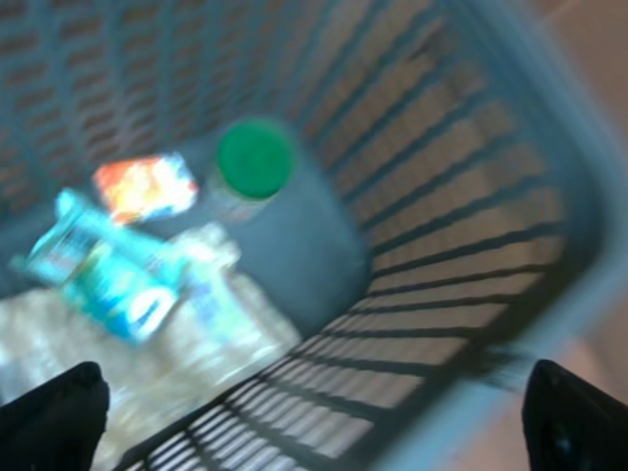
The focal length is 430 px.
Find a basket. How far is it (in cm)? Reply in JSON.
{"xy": [461, 217], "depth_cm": 34.7}
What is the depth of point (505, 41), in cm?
26.2
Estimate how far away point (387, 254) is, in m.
0.44
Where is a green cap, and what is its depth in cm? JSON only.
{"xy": [257, 149], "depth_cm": 38.0}
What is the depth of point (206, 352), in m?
0.36
